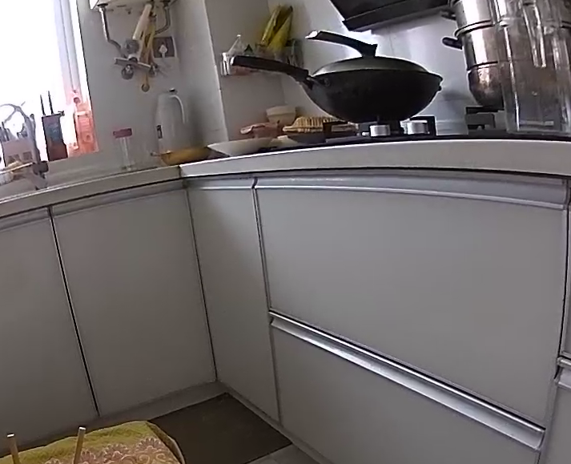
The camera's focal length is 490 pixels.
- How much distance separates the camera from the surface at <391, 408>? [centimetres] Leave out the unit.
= 84.2
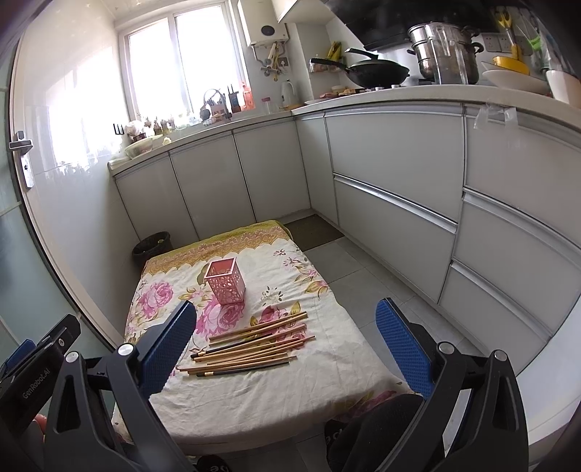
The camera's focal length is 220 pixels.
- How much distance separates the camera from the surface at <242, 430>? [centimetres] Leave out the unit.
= 26.9
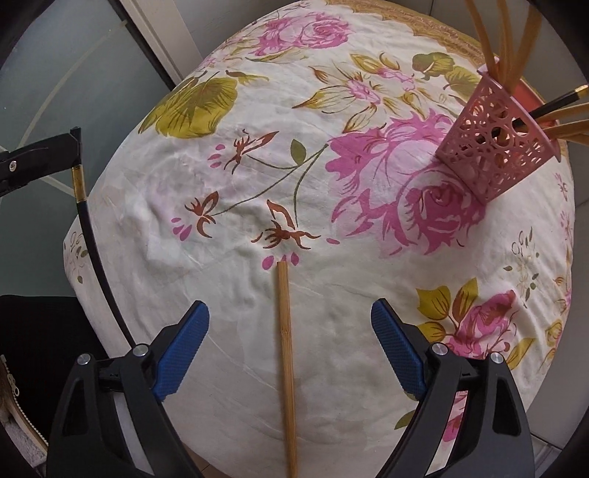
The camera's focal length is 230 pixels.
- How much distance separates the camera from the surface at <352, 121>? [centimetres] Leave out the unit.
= 17.7
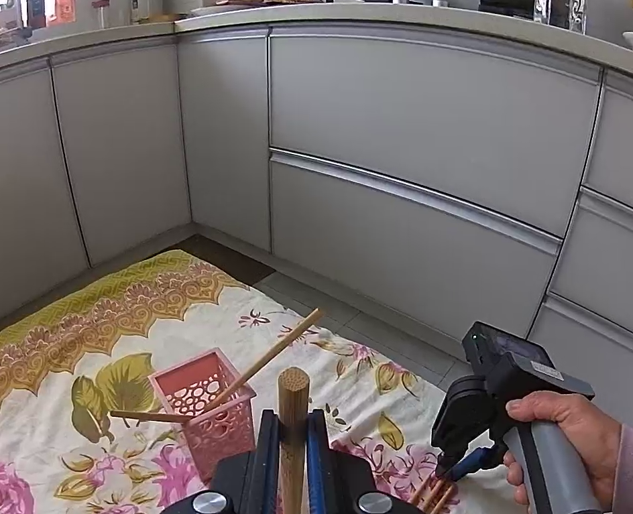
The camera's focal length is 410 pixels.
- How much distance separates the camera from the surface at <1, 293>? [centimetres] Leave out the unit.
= 88.8
